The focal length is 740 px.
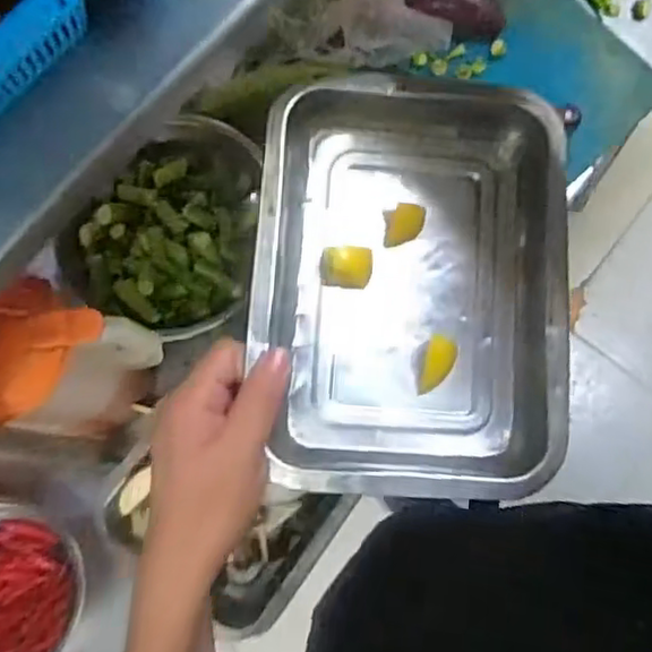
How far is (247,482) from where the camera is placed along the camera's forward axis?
40.4 centimetres

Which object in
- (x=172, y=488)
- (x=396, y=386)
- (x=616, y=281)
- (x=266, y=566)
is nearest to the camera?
(x=172, y=488)

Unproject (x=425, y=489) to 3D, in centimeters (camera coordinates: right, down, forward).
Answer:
(5.8, 9.4, 42.8)

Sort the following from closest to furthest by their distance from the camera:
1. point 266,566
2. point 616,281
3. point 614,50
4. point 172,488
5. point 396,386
point 172,488 → point 396,386 → point 266,566 → point 614,50 → point 616,281

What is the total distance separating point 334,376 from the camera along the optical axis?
46.3cm

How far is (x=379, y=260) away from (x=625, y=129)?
0.406 metres

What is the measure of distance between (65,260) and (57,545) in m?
0.250

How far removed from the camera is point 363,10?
69.5 cm

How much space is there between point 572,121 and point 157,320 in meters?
0.448

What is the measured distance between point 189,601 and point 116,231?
1.307 feet

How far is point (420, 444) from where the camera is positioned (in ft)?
1.489

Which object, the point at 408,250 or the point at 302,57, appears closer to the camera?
the point at 408,250

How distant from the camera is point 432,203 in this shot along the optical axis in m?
0.483

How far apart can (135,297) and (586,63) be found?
0.499 m

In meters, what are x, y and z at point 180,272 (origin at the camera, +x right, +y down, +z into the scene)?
(-0.132, -0.050, 0.700)

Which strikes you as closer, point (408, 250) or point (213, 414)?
point (213, 414)

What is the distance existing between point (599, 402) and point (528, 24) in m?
0.959

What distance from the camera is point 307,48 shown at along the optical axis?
0.744 m

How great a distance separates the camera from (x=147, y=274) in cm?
69.8

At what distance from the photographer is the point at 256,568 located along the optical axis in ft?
2.134

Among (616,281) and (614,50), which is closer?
(614,50)

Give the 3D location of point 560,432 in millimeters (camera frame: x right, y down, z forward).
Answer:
(136, 62, 421)

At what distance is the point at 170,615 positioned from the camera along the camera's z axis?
40.9cm
